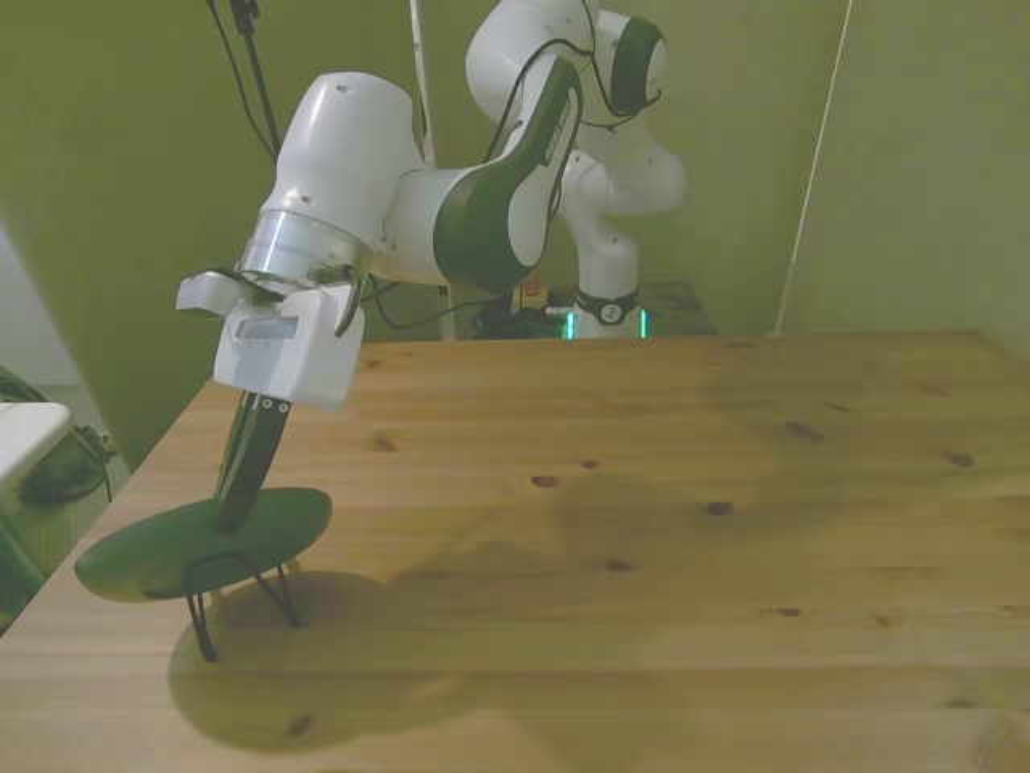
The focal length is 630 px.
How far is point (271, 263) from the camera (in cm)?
42.3
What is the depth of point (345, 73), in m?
0.445
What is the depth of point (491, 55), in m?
0.579
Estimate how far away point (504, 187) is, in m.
0.470
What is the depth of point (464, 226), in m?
0.462
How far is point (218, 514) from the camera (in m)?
0.433
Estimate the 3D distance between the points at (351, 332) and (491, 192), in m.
0.158
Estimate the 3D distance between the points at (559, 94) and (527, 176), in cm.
11.1
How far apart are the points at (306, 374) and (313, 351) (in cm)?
1.4
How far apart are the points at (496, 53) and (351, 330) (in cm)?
33.9
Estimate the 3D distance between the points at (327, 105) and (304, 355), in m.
0.189
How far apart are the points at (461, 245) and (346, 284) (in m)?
0.108
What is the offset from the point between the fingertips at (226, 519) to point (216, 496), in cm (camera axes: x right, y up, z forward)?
-0.5, 1.7, -0.3
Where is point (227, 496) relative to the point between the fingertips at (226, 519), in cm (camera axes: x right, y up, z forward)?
0.7, 1.8, -1.3
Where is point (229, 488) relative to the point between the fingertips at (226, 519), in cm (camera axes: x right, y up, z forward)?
0.9, 2.4, -1.4
